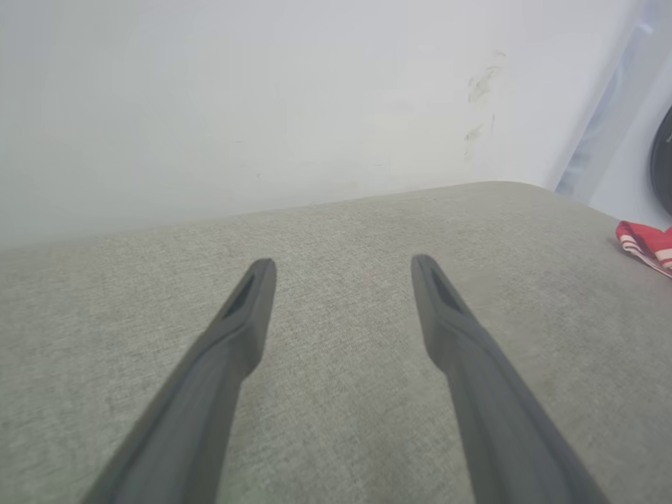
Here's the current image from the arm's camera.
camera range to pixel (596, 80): 29.5 inches
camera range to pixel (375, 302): 8.0 inches
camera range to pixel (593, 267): 10.9 inches
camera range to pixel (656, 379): 6.9 inches
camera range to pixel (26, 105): 12.3 inches
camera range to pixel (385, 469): 4.9 inches
